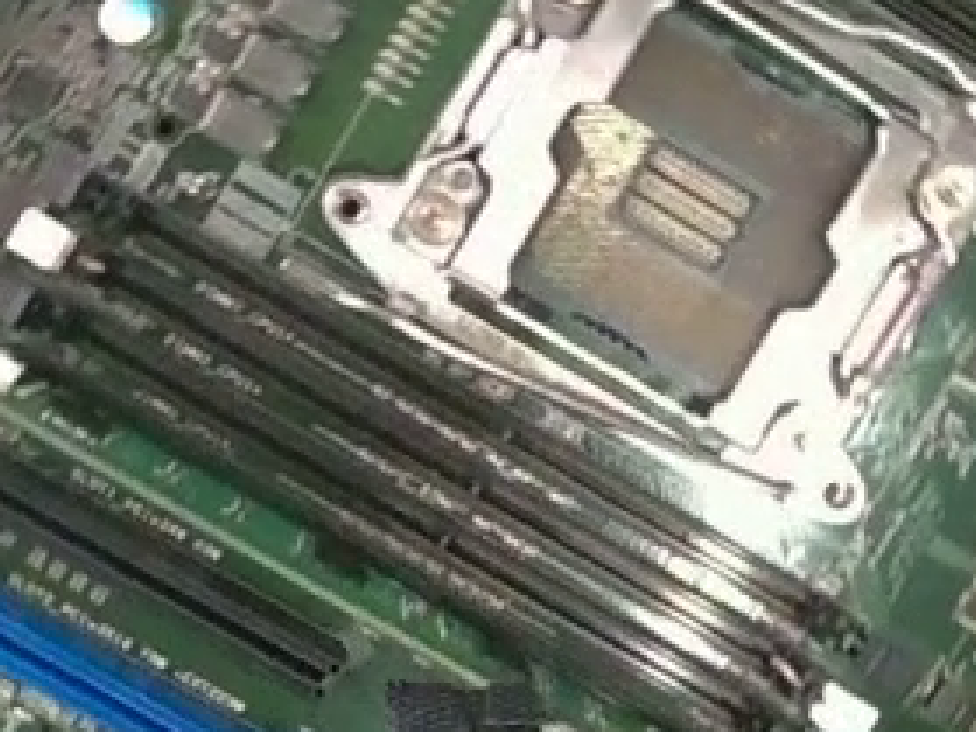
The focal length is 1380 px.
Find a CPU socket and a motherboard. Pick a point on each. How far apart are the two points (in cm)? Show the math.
CPU socket: at (687, 201), depth: about 22.6 cm
Motherboard: at (508, 131), depth: about 21.8 cm
Difference across the image: about 3.2 cm
Depth difference = 22.6 - 21.8 = 0.8 cm
Distance = sqrt(difference across the image^2 + depth difference^2) = sqrt(3.2^2 + 0.8^2) = 3.3 cm
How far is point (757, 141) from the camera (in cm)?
22.6
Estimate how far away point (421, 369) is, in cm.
22.5
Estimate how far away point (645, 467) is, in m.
0.23
